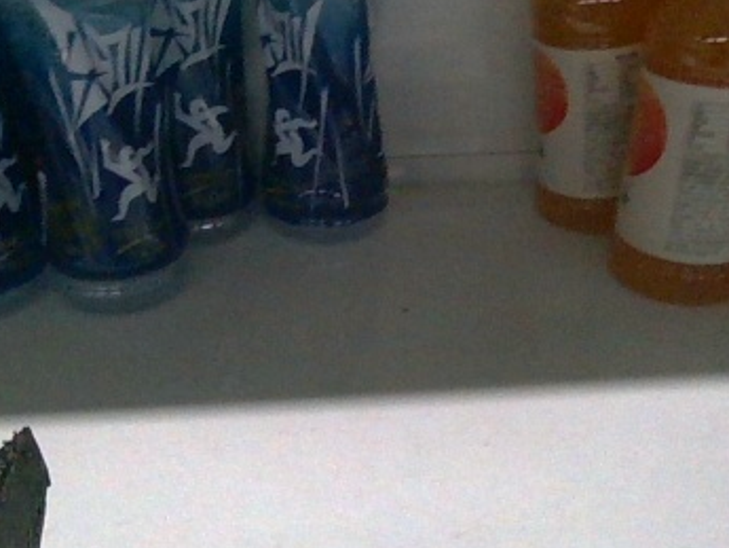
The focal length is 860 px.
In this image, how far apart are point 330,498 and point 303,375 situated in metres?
0.074

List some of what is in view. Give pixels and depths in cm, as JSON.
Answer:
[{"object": "bare white shelf", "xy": [379, 540], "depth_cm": 28.2}]

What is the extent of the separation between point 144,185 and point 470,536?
208 mm

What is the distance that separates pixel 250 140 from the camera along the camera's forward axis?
0.458 m

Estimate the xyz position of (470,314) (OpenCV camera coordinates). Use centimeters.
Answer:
(4.9, 1.9, 40.4)

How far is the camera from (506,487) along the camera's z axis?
30.5 centimetres

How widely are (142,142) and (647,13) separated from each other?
0.244 meters

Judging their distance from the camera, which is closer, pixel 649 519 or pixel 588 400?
pixel 649 519

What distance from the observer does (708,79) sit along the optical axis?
1.177 feet

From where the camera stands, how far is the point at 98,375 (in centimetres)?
35.8

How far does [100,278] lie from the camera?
390mm

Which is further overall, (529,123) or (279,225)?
(529,123)

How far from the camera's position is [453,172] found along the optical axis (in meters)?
0.522

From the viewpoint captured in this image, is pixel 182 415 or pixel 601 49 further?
pixel 601 49

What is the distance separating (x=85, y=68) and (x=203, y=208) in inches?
4.67

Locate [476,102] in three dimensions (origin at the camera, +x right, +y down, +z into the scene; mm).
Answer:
(65, -101, 504)

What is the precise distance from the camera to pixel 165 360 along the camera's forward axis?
36.8cm

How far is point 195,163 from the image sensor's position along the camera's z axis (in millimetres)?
436
